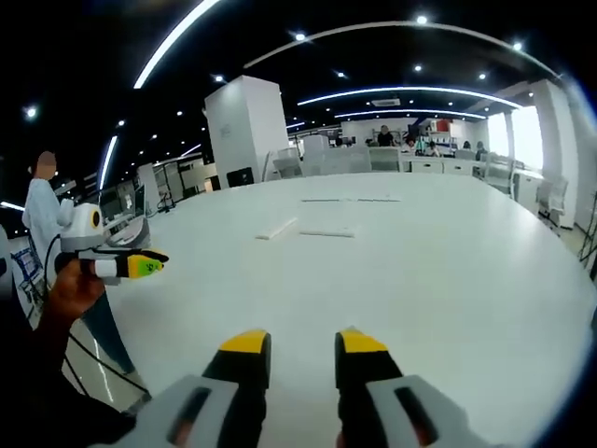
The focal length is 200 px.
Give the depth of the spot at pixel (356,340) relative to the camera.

8.7 centimeters

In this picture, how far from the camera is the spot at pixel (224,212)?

67.2 centimeters

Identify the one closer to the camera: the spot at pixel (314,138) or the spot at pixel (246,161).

the spot at pixel (314,138)

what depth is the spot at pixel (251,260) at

29.9 centimeters

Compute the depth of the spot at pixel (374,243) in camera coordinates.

28.5 centimeters

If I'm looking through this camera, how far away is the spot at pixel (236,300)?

21.4 centimeters

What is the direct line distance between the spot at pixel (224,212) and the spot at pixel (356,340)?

67.5 centimeters

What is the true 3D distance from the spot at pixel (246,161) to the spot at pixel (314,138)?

110.4 centimeters

